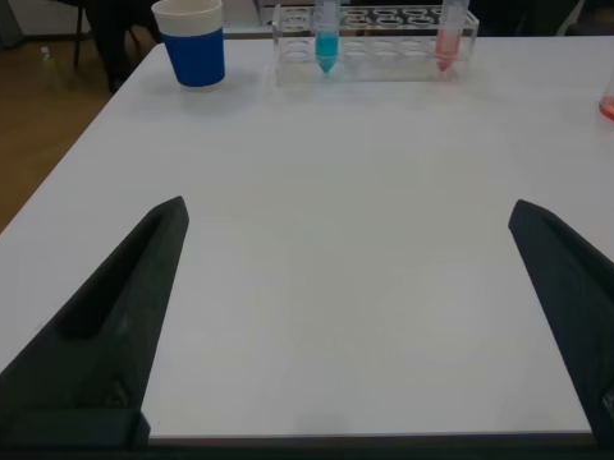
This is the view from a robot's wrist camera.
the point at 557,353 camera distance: 23.8 cm
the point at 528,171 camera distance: 37.0 cm
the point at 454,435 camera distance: 20.9 cm
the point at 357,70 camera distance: 51.3 cm
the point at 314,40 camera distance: 49.4 cm
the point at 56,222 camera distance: 33.6 cm
